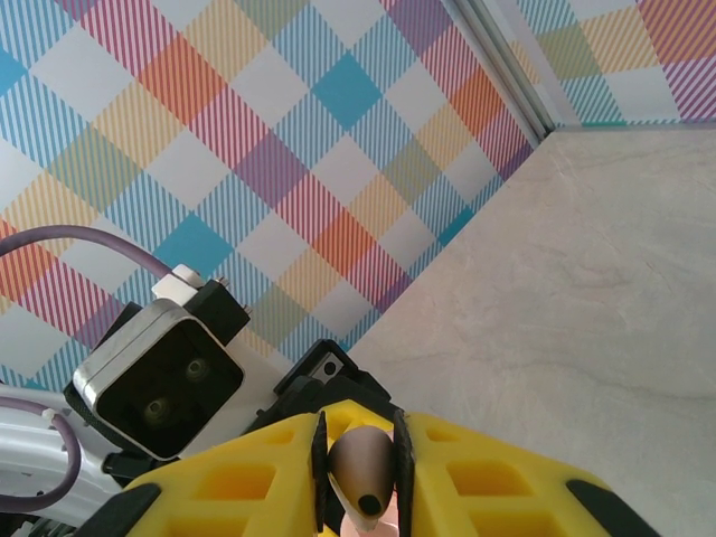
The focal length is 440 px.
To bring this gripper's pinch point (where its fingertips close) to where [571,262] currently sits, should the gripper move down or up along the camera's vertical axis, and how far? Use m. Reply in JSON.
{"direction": "up", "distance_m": 0.045}

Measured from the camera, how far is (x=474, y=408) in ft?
1.660

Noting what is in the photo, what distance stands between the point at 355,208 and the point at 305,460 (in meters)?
0.702

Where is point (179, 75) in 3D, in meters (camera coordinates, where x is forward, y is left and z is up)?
(0.614, 0.244, 0.274)

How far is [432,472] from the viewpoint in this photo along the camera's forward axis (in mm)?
65

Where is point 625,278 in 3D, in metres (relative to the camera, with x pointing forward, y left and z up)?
(0.485, -0.304, -0.009)

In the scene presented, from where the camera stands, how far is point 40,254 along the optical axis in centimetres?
61.0

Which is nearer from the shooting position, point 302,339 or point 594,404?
point 594,404

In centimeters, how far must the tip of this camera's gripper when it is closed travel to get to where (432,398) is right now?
49.3

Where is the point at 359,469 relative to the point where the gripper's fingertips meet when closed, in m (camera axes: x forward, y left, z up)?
(-0.009, 0.000, -0.003)

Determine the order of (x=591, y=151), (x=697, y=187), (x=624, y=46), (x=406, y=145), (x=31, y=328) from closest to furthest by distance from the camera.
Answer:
1. (x=697, y=187)
2. (x=624, y=46)
3. (x=31, y=328)
4. (x=591, y=151)
5. (x=406, y=145)

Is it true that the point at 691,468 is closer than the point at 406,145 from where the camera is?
Yes

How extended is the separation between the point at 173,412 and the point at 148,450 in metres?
0.014

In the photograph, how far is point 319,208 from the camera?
0.736m

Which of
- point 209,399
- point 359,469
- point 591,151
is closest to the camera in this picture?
point 359,469

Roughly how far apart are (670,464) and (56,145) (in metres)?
0.765

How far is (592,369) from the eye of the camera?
44.2cm

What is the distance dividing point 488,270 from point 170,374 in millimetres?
570

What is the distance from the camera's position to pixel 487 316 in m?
0.591

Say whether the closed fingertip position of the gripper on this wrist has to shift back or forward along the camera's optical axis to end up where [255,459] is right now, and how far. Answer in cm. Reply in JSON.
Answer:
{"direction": "back", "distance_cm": 2.3}

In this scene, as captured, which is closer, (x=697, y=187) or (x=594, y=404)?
(x=594, y=404)

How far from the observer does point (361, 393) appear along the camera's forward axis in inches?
6.35

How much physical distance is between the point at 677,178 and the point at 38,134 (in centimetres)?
81.4

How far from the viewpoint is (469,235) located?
0.742 metres

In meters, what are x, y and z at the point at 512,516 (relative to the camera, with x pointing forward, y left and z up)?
(0.056, -0.021, -0.032)

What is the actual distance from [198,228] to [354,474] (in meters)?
0.647

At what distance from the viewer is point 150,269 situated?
204mm
